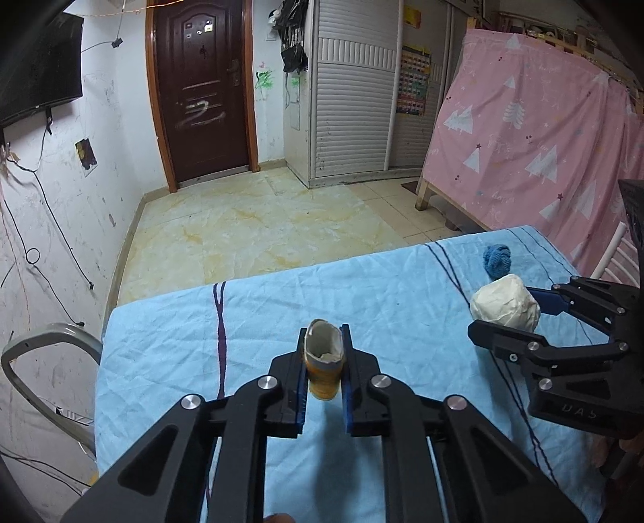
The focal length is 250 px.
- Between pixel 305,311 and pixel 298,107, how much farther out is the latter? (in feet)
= 4.5
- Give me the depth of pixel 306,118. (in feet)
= 5.0
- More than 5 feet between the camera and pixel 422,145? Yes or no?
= yes
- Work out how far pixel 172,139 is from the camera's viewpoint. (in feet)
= 5.4
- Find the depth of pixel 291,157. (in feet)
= 6.7
